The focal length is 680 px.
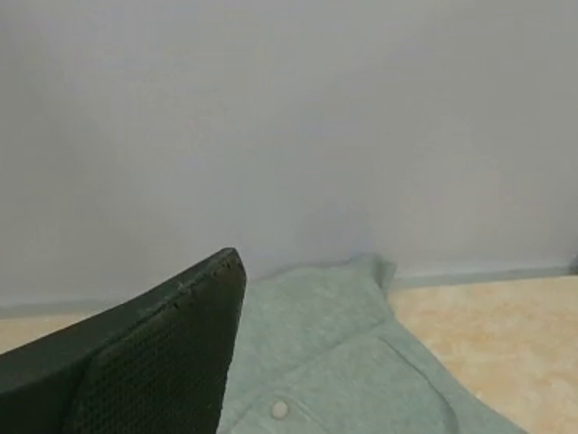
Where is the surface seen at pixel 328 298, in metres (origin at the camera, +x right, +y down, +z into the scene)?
(0.044, 0.086, 0.733)

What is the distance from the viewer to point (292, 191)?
0.737 m

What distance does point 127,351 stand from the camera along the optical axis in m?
0.102

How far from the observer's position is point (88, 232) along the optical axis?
72.9 centimetres

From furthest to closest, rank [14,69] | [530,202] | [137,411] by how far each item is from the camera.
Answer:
[530,202], [14,69], [137,411]

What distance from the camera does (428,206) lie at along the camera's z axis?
78.0 cm

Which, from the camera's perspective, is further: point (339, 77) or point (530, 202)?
point (530, 202)

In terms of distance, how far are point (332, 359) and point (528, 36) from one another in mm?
382

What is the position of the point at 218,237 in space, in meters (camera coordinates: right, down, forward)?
(-0.070, 0.021, 0.759)

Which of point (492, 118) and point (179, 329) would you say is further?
point (492, 118)

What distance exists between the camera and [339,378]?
658 mm

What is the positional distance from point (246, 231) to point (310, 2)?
263 millimetres

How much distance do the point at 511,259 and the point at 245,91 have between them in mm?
424

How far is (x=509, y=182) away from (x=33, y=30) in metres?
0.510

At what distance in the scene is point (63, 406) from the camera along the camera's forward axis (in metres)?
0.088

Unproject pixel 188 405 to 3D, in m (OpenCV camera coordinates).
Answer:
(-0.016, 0.032, 0.124)

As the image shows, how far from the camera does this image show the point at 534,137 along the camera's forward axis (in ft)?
2.439

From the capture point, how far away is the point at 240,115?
0.673 m

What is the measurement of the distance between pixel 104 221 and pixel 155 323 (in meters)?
0.631

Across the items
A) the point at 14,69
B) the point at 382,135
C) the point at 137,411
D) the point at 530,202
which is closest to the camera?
the point at 137,411

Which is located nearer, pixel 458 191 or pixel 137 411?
pixel 137 411

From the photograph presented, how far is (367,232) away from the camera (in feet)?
2.590

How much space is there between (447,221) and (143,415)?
72.3cm
